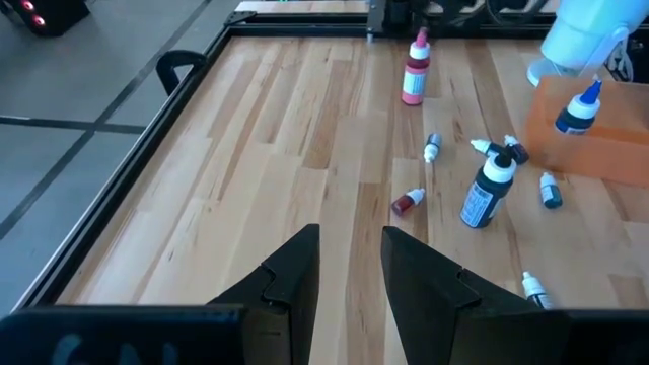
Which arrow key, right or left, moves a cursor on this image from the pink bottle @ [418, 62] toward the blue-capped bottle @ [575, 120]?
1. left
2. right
2.
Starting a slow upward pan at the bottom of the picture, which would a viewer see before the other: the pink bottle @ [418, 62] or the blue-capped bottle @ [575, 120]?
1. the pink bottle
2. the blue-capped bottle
2.
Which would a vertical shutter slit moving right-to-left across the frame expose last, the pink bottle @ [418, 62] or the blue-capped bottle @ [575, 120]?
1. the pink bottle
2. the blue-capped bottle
1.
